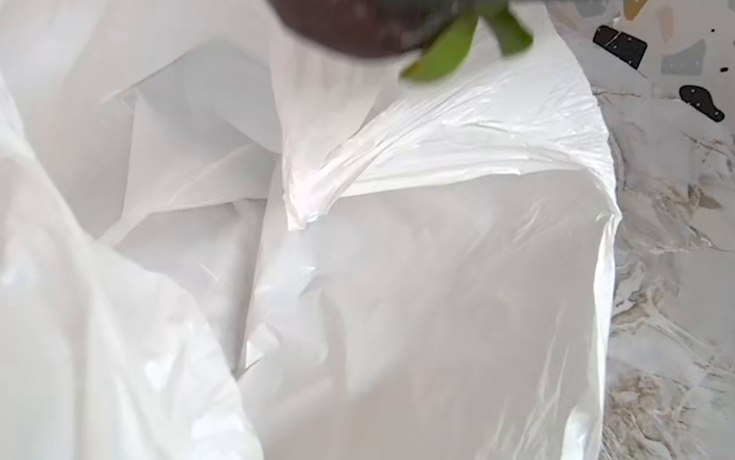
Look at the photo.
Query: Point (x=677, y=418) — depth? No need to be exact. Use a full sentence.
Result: In camera coordinates, point (x=677, y=418) has a depth of 429 millimetres.
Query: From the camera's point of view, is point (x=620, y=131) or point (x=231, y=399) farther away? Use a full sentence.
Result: From the camera's viewpoint, the farther of point (x=231, y=399) and point (x=620, y=131) is point (x=620, y=131).
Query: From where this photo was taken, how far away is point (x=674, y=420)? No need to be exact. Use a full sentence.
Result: Point (x=674, y=420) has a depth from the camera of 427 millimetres.
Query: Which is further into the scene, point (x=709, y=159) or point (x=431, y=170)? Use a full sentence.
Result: In this photo, of point (x=709, y=159) and point (x=431, y=170), the more distant one is point (x=709, y=159).
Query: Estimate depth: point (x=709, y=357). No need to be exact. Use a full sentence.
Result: The range from the camera to point (x=709, y=357) is 466 millimetres.
